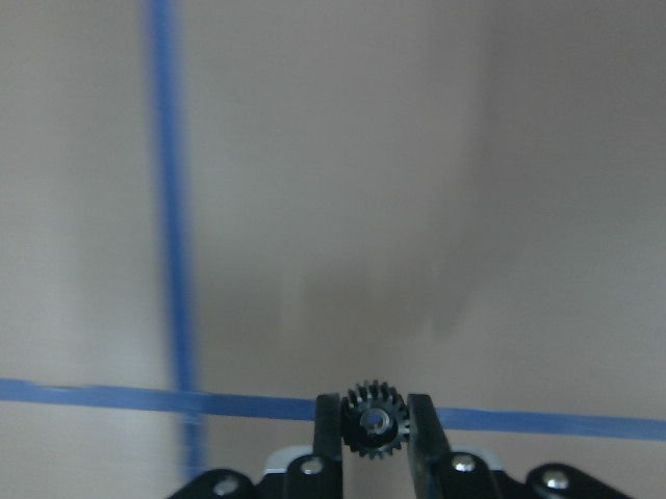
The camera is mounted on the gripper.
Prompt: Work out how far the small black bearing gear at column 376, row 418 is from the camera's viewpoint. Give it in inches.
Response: 5.6 in

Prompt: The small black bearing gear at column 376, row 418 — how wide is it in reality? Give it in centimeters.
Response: 1.9 cm

